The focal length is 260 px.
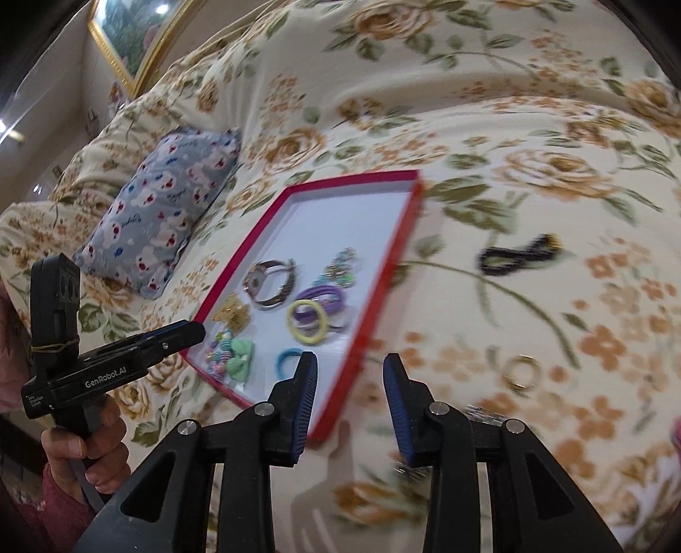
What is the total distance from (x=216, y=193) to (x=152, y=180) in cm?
20.5

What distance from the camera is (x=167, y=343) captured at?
0.523 ft

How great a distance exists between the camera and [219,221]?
1.887 ft

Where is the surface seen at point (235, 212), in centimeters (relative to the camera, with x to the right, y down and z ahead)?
(-25.8, -18.4, 55.4)

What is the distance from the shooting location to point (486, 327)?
164mm

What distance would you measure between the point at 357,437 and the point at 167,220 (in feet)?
2.159

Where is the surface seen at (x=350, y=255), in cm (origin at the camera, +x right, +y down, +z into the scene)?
(0.5, -3.7, 26.2)

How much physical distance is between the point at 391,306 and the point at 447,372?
2.95 inches

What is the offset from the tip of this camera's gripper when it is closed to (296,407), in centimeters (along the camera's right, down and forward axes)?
(-1.7, 0.1, -5.1)

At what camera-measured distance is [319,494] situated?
127mm

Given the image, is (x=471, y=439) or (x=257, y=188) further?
(x=257, y=188)

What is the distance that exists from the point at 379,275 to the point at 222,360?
0.565ft

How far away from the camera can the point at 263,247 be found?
1.150ft

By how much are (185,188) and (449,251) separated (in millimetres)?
672

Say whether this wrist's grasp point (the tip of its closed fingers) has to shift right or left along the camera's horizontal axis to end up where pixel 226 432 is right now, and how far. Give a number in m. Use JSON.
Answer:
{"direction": "left", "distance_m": 0.037}

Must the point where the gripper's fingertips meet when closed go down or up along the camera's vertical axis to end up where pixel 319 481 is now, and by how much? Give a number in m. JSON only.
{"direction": "down", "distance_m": 0.086}

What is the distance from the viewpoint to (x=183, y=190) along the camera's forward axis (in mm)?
564

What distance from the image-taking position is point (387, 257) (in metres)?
0.212

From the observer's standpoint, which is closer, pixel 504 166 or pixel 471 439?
pixel 471 439

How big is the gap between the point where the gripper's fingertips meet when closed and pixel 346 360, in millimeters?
43

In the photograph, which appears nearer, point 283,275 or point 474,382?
point 474,382

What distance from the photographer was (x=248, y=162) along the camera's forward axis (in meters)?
0.630

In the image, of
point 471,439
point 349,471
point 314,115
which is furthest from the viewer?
point 314,115

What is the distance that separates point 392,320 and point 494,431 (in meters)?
0.138

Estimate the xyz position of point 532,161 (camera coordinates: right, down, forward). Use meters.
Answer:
(0.230, -0.160, 0.233)

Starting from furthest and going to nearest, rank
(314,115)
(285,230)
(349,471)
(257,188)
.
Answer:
(257,188) > (314,115) > (285,230) > (349,471)

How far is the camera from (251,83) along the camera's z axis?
499 millimetres
